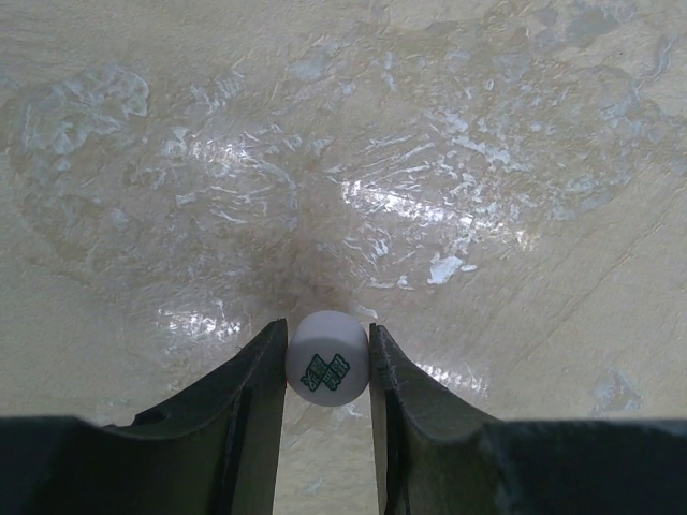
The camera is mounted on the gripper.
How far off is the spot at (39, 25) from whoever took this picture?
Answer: 14.3 cm.
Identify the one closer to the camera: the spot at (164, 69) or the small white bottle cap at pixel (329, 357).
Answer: The small white bottle cap at pixel (329, 357).
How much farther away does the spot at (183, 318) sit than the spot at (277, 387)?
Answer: 5.4 cm.
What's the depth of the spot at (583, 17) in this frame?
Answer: 16.5 cm.
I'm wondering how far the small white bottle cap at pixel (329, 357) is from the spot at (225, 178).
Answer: 8.1 cm.
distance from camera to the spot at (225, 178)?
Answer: 16.1 cm.
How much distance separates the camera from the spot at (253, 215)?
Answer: 16.5 cm.
